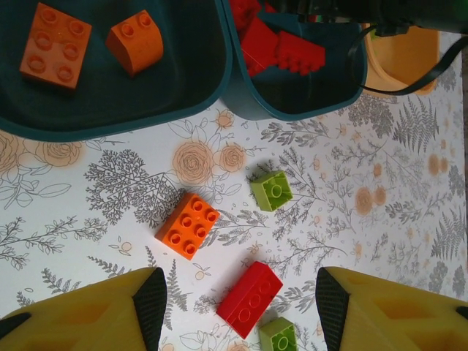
Prompt: If this photo were flipped left-to-right, would the orange brick at pixel (59,36) be to the right or left of the green lego at pixel (272,190)?
Response: right

Prompt: If the orange brick at pixel (59,36) is tapped gently on its left side as the camera sees it, so it shifts a bit, are the green lego at pixel (272,190) and the orange brick at pixel (59,36) closer together or further apart afterwards?
Response: closer together

Prompt: Suppose the orange brick at pixel (59,36) and the green lego at pixel (272,190) traded spots. Would the orange brick at pixel (59,36) then be farther from the camera than the green lego at pixel (272,190)?
Response: yes

